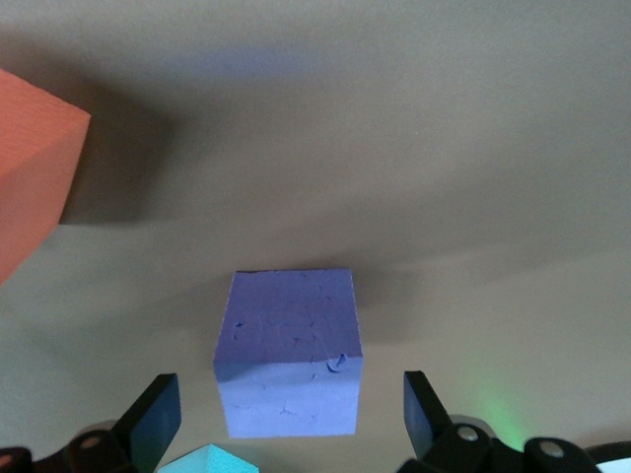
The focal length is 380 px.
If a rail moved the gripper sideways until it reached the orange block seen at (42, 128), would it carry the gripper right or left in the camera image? left
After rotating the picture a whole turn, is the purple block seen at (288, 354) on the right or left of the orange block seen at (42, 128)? right
